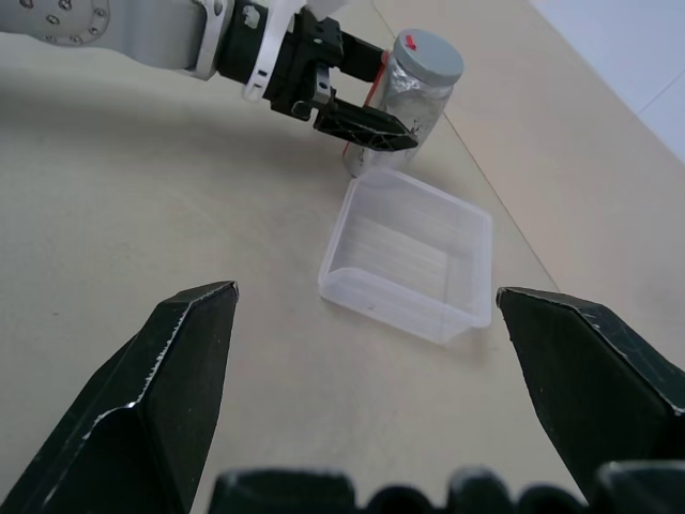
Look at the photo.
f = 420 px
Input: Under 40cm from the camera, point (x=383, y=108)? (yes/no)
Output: Yes
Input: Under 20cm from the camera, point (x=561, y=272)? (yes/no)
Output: No
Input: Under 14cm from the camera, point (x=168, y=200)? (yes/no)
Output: No
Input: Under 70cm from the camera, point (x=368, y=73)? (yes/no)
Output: Yes
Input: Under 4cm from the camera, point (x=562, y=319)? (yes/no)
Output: No
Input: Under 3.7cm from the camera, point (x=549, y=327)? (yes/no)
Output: No
